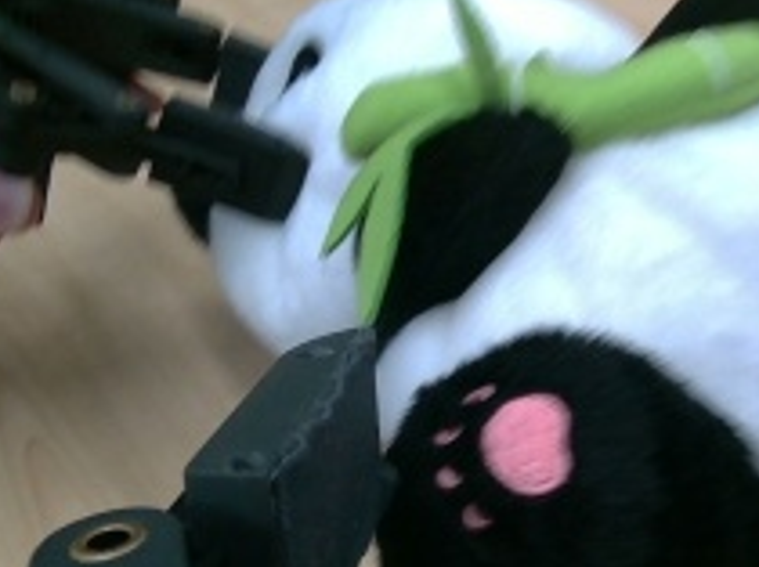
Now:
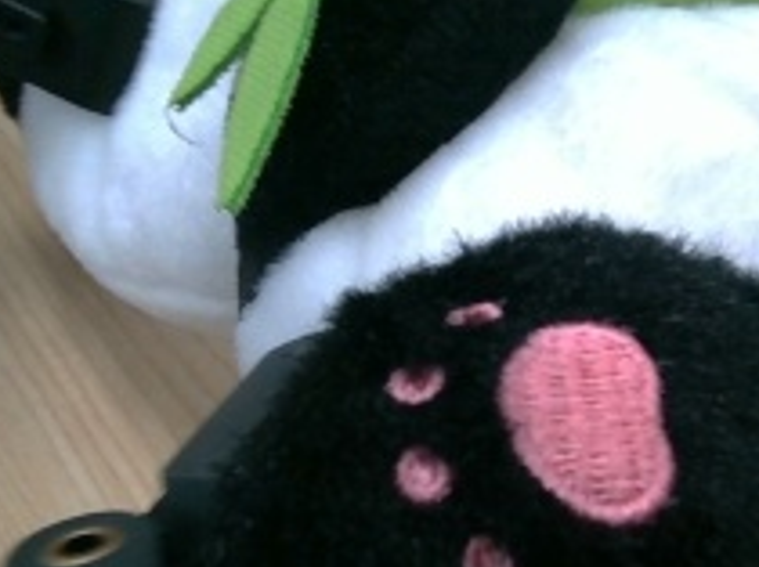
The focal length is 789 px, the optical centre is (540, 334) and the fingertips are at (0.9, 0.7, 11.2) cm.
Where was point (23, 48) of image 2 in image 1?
[226, 188]
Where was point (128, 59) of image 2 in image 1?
[293, 192]
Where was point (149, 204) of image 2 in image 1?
[310, 289]
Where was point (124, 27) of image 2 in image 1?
[295, 165]
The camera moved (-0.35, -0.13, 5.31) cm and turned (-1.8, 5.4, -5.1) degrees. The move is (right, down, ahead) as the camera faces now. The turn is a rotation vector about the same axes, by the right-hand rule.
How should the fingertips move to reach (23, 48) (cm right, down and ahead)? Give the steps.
In image 1: (226, 188)
Lens distortion: small
With the camera's turn undone = (226, 188) rotated by (1.8, -5.4, 5.1) degrees = (150, 123)
Shift in x = 150 - 23 = 127 px
Pixels from centre = 150 - 540 = -390 px
Depth = (focal length · move right - pixels from centre · move ahead) / shift = (789 · (-0.35) - (-390) · 5.31) / 127 = (-276.15 - (-2070.9)) / 127 = 1794.75 / 127 = 14.1 cm
Right of the camera = (x - centre x) · depth / focal length = (23 - 540) · 14.1 / 789 = -9.2 cm
Down from the camera = (y - centre y) · depth / focal length = (48 - 334) · 14.1 / 789 = -5.1 cm
Offset = (right, down, depth) - fingertips = (-9.2, -5.1, 14.1) - (0.9, 0.7, 11.2) = (-10.1, -5.8, 2.9) cm
If I closed now, would that point be between the fingertips? no
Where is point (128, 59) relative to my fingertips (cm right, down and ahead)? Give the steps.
In image 1: (293, 192)
Lens distortion: small
With the camera's turn undone = (293, 192) rotated by (1.8, -5.4, 5.1) degrees = (222, 135)
Shift in x = 222 - 128 = 94 px
Pixels from centre = 222 - 540 = -318 px
Depth = (focal length · move right - pixels from centre · move ahead) / shift = (789 · (-0.35) - (-318) · 5.31) / 94 = (-276.15 - (-1688.58)) / 94 = 1412.43 / 94 = 15.0 cm
Right of the camera = (x - centre x) · depth / focal length = (128 - 540) · 15.0 / 789 = -7.8 cm
Down from the camera = (y - centre y) · depth / focal length = (59 - 334) · 15.0 / 789 = -5.2 cm
Offset = (right, down, depth) - fingertips = (-7.8, -5.2, 15.0) - (0.9, 0.7, 11.2) = (-8.7, -5.9, 3.8) cm
If I closed now, would that point be between the fingertips? no
